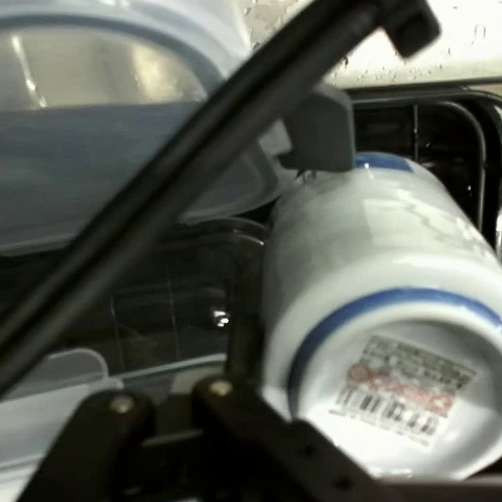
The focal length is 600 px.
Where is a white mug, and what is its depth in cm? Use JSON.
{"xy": [376, 228], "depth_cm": 14.8}
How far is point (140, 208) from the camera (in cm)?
10.3
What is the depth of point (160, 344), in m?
0.22
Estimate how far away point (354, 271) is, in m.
0.14
